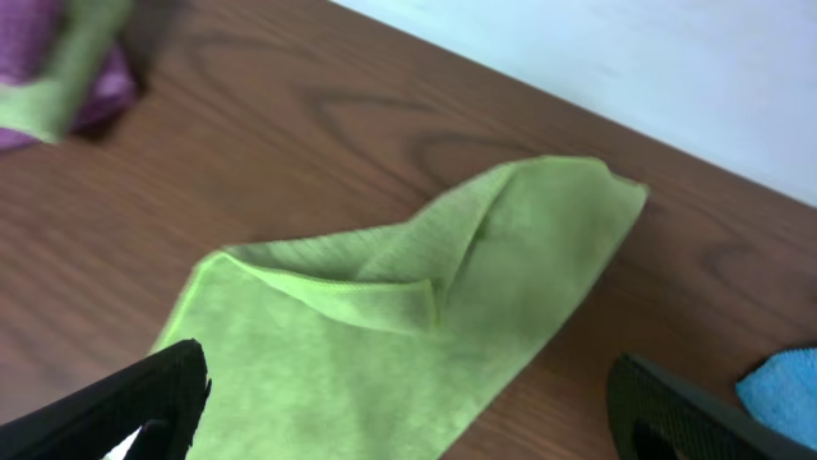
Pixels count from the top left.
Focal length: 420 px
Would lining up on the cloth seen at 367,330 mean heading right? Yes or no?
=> no
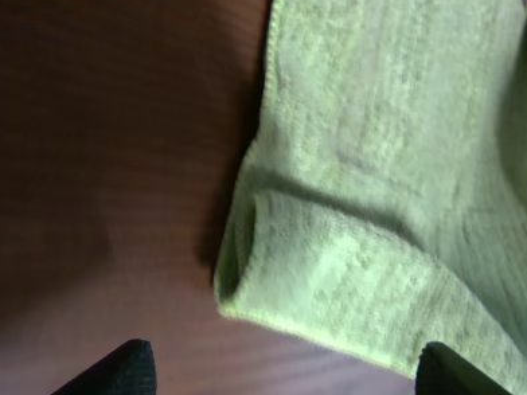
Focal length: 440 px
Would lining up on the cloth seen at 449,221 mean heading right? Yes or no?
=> yes
